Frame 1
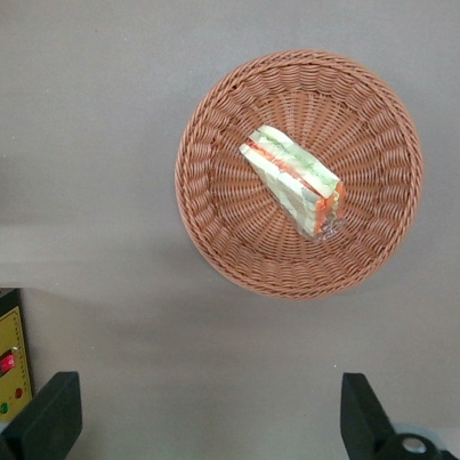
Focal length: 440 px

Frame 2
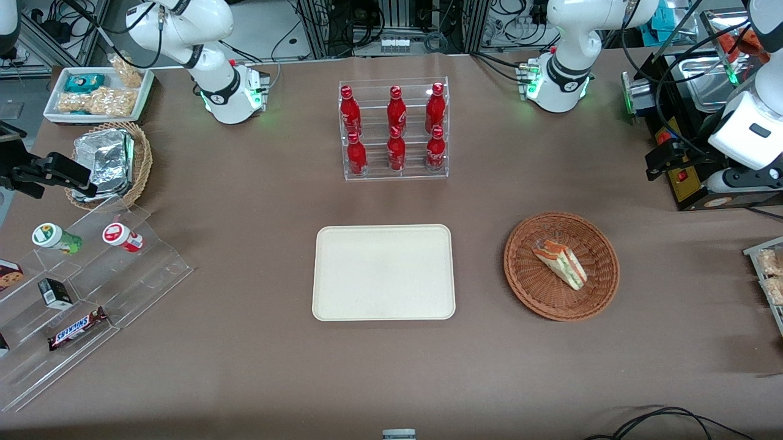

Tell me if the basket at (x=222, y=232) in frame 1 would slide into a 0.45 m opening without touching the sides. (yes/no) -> yes
